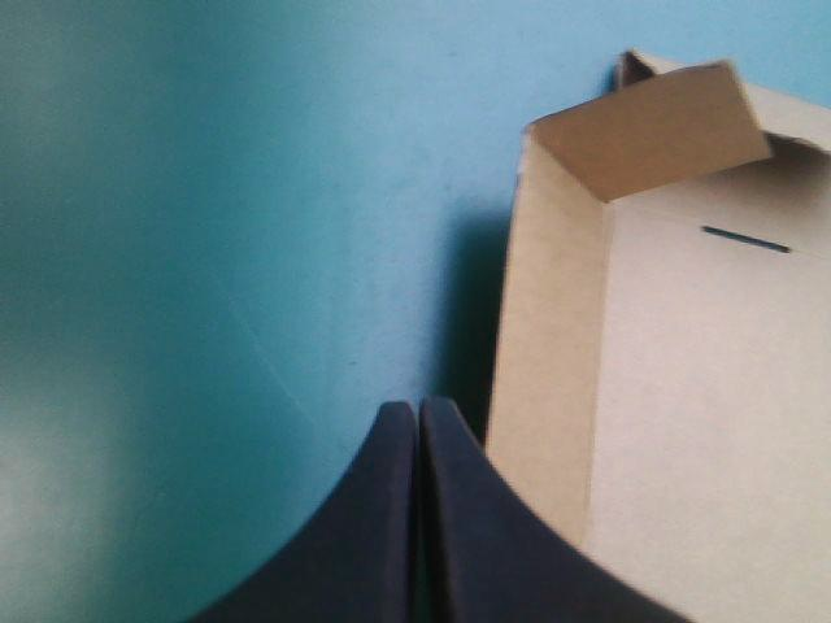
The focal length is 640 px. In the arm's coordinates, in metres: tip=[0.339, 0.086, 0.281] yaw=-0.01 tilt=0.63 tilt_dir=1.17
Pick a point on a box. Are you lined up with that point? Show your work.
Box: pixel (658, 425)
Spot straight below the gripper: (302, 434)
Gap right in the image ≈ 0.198 m
Gap up in the image ≈ -0.001 m
Image right, in the arm's axes = (cos(yaw), sin(yaw)) = (cos(-0.01), sin(-0.01)) = (1.000, -0.010)
Image up, in the arm's axes = (-sin(yaw), cos(yaw)) = (0.010, 1.000)
Move = gap right · image right + gap up · image up = 0.198 · (1.000, -0.010) + (-0.001) · (0.010, 1.000) = (0.198, -0.003) m
New position = tip + move = (0.339, 0.086) + (0.198, -0.003) = (0.537, 0.083) m
Distance to move = √(0.198² + (-0.003)²) = 0.198 m
Lined up (within 0.02 m)? 0.198 ≥ 0.02, so no
